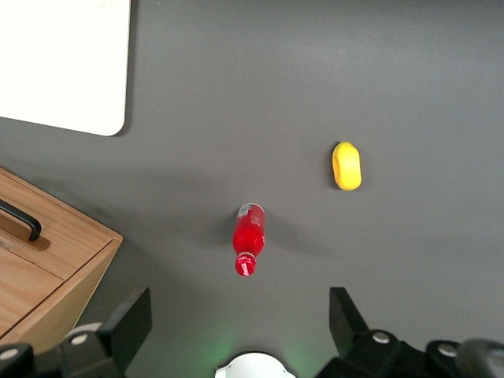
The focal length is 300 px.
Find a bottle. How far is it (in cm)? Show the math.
Location: (249, 230)
Edge pixels: (232, 239), (264, 240)
Size in pixels = √((264 − 232)² + (240 − 239)²) = 32 px
Physical size ≈ 5.0 cm
Depth = focal length × physical size / size in pixels = 300 × 5.0 / 32 = 46.9 cm
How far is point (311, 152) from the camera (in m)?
0.552
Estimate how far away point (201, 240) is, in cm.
60.8
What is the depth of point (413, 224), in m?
0.591
